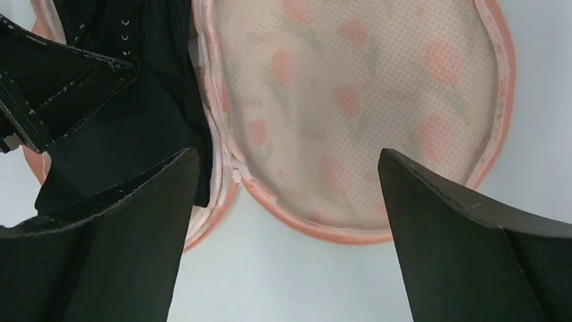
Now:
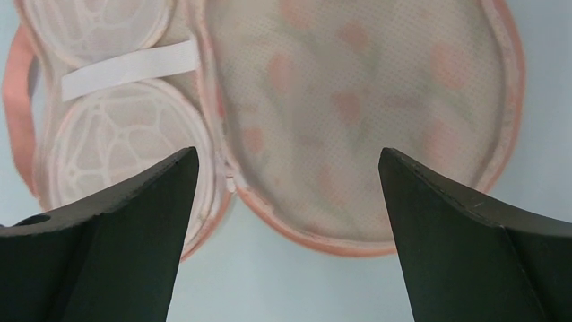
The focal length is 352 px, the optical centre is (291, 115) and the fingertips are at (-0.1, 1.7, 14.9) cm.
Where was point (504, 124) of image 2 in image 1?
[496, 117]
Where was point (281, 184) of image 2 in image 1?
[285, 175]
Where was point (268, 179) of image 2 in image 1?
[272, 171]
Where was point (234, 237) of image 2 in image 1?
[240, 226]
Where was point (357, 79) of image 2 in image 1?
[357, 74]
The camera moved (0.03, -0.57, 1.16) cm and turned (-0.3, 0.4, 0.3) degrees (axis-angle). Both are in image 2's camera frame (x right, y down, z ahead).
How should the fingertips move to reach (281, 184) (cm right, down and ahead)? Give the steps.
In image 1: (285, 175)
Lens distortion: small
With the camera's turn undone = (285, 175) rotated by (0.3, -0.4, -0.3) degrees = (283, 173)
Shift in y = 173 - 184 = -11 px
Pixels from centre = 173 - 115 = 58 px
Depth = (focal length × move down - pixels from centre × move ahead) / shift = (352 × (-0.57) - 58 × 1.16) / (-11) = (-200.64 - 67.28) / (-11) = -267.92 / (-11) = 24.4 cm
Right of the camera = (x - centre x) × depth / focal length = (281 - 291) × 24.4 / 352 = -0.7 cm
Down from the camera = (y - centre y) × depth / focal length = (184 - 115) × 24.4 / 352 = 4.8 cm
From the fingertips = (right, down, depth) - fingertips = (-0.7, 4.8, 24.4) - (-0.1, 1.7, 14.9) = (-0.6, 3.1, 9.5) cm
Would closing now pinch that exact spot? no
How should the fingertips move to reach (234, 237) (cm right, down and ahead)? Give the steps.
In image 1: (240, 226)
Lens distortion: small
With the camera's turn undone = (240, 226) rotated by (0.3, -0.4, -0.3) degrees = (238, 224)
Shift in y = 224 - 237 = -13 px
Pixels from centre = 224 - 115 = 109 px
Depth = (focal length × move down - pixels from centre × move ahead) / shift = (352 × (-0.57) - 109 × 1.16) / (-13) = (-200.64 - 126.44) / (-13) = -327.08 / (-13) = 25.2 cm
Right of the camera = (x - centre x) × depth / focal length = (234 - 291) × 25.2 / 352 = -4.1 cm
Down from the camera = (y - centre y) × depth / focal length = (237 - 115) × 25.2 / 352 = 8.7 cm
From the fingertips = (right, down, depth) - fingertips = (-4.1, 8.7, 25.2) - (-0.1, 1.7, 14.9) = (-4.0, 7.0, 10.3) cm
Would closing now pinch that exact spot? no
